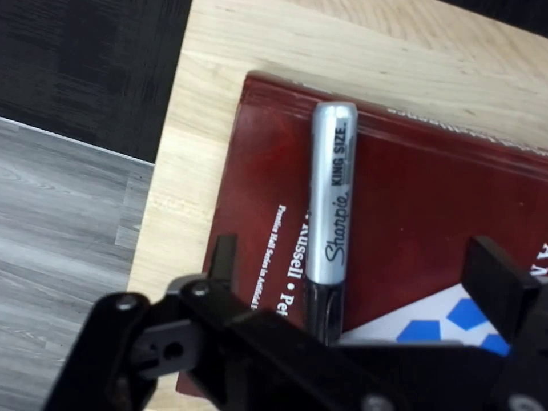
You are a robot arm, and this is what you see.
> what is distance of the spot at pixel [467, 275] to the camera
15.7 centimeters
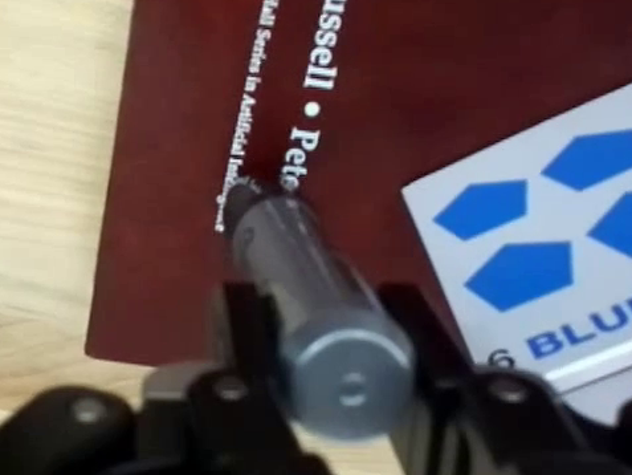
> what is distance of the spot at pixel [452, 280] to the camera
23.3 centimeters
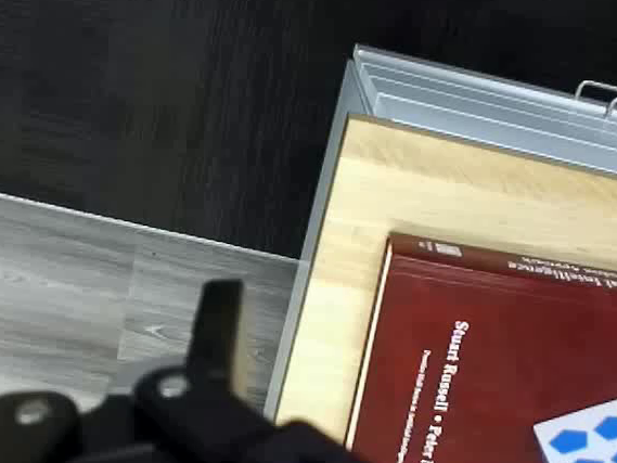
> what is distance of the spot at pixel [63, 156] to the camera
139.7 centimeters
